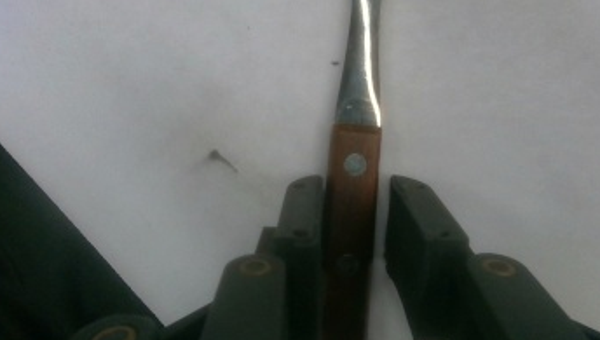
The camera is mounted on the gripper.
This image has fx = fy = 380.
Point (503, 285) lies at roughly 5.9 cm from the camera.
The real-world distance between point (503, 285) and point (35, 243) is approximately 13.4 cm.
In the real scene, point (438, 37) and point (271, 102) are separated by 5.0 cm, point to point.
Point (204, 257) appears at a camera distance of 11.3 cm.
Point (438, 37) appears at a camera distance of 10.5 cm.
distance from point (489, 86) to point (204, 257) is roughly 9.6 cm
